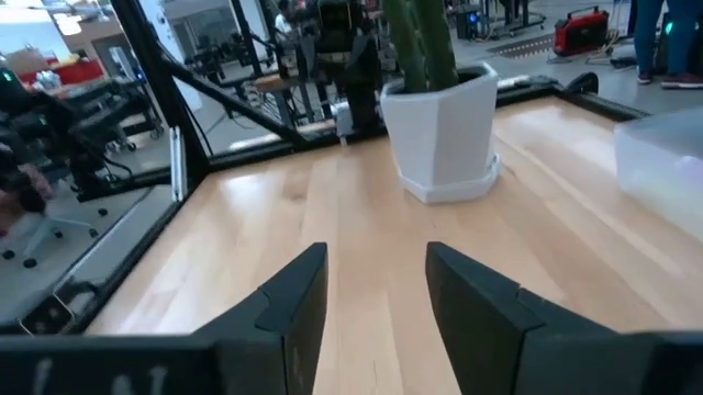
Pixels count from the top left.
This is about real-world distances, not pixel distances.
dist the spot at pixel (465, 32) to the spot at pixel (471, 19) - 185 millimeters.
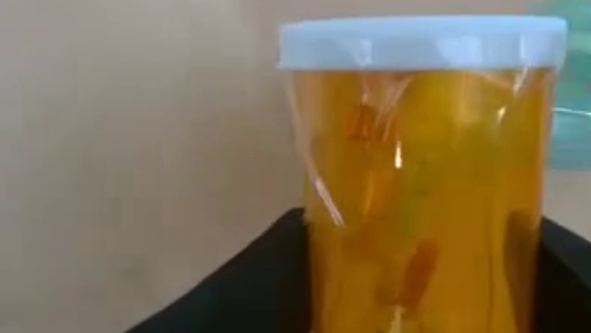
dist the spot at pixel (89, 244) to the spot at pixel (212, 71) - 48 millimeters.
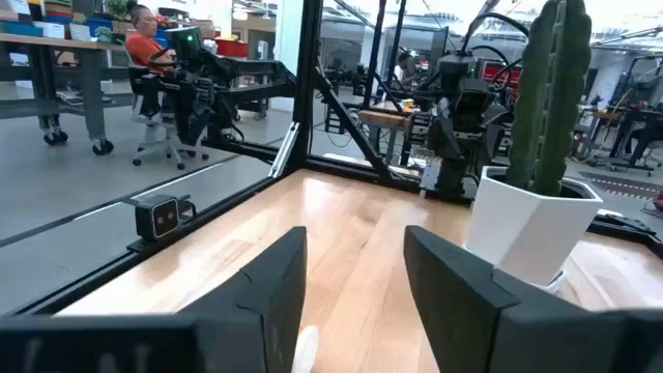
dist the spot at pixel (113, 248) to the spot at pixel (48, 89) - 2378 millimeters.
